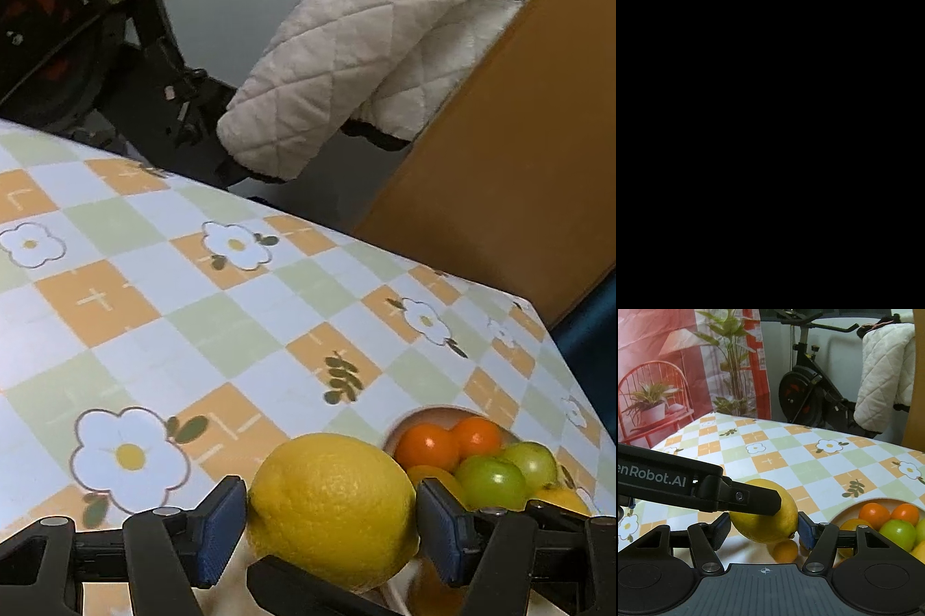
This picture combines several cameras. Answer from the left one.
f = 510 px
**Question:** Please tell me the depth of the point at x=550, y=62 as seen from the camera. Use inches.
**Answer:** 20.1 in

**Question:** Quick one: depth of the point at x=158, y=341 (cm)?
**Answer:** 27.3 cm

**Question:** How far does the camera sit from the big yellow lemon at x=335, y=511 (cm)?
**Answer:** 13.4 cm

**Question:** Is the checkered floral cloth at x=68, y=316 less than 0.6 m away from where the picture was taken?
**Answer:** yep

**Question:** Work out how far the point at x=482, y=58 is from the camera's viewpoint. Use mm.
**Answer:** 544 mm

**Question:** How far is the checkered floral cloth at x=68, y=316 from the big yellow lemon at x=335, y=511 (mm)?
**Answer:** 188 mm

